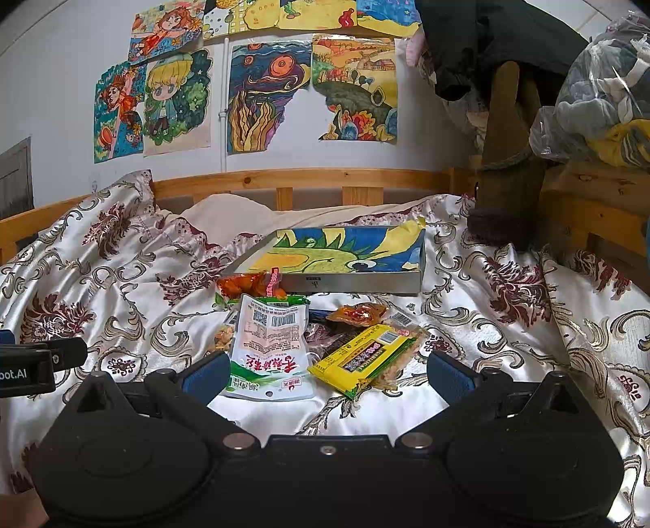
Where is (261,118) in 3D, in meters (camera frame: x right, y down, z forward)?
(-0.205, -0.490, 0.815)

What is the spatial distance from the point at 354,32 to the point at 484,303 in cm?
87.4

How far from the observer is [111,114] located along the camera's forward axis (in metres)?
0.761

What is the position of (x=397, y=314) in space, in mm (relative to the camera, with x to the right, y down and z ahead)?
(90, 46, 397)

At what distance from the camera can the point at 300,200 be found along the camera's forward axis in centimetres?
85.0

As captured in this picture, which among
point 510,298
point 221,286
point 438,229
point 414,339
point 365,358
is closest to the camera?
point 365,358

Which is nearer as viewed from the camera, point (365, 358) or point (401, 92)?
point (365, 358)

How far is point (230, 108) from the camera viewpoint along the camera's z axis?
797 mm

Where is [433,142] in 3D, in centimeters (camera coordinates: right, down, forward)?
(32.7, -43.1, 84.3)

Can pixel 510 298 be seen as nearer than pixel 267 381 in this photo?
No

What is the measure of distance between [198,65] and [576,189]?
1.070 m

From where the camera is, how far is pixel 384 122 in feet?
2.710

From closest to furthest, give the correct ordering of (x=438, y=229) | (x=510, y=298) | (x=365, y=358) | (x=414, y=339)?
(x=365, y=358), (x=414, y=339), (x=510, y=298), (x=438, y=229)

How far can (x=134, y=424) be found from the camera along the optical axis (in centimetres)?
5.2

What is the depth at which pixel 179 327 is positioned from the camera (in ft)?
1.247

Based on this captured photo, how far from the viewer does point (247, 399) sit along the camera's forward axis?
0.276 meters

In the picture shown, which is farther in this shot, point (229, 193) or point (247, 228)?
point (229, 193)

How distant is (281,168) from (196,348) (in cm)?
68.0

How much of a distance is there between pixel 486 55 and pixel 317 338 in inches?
23.45

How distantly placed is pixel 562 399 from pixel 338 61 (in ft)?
3.230

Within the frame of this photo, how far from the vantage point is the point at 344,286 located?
0.468m

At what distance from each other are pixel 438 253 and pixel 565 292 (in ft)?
1.001

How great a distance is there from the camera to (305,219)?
780mm
